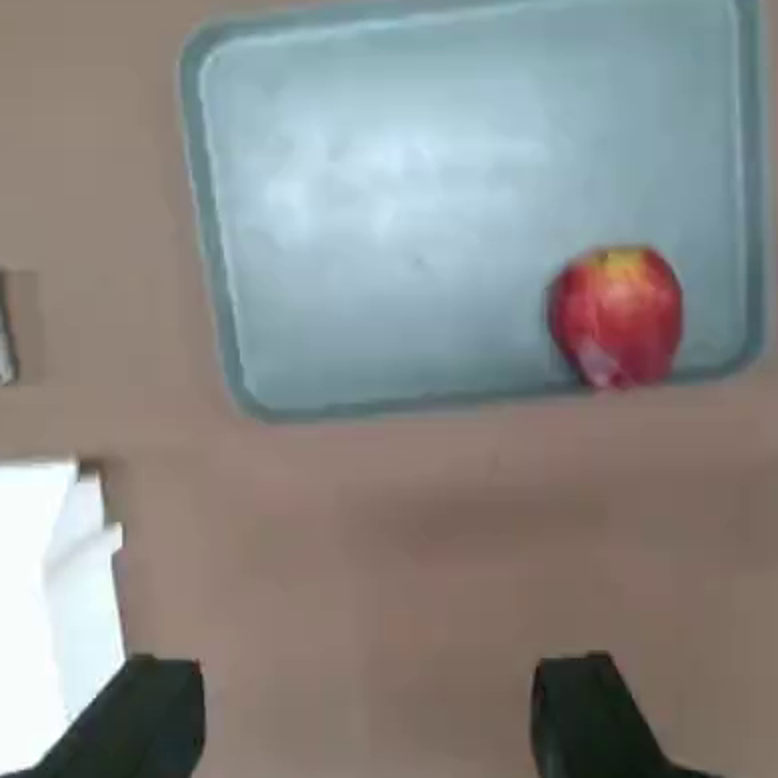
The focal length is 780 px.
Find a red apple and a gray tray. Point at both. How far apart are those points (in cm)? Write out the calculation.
Red apple: at (619, 297), depth ≈ 45.9 cm
Gray tray: at (405, 157), depth ≈ 48.3 cm
Difference in the image plane ≈ 15.7 cm
Depth difference = 48.3 − 45.9 = 2.4 cm
Straight-line distance = √(difference in the image plane² + depth difference²) = √(15.7² + 2.4²) = 15.9 cm
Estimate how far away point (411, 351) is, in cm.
50.6
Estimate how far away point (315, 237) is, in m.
0.49
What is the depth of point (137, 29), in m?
0.48
